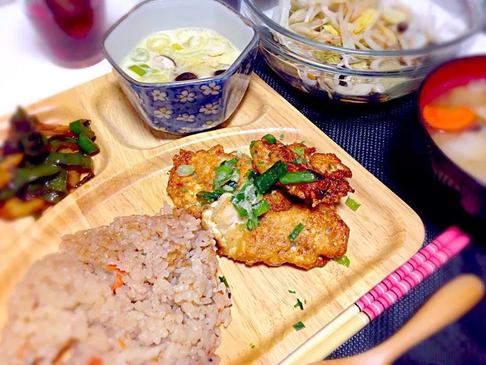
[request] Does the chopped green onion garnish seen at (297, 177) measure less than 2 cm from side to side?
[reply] yes
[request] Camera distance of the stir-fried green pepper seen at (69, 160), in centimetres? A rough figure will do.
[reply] 31 cm
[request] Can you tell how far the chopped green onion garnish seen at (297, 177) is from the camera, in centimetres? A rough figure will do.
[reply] 30 cm
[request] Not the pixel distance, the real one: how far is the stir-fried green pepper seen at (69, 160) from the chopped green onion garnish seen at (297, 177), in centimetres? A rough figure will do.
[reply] 14 cm
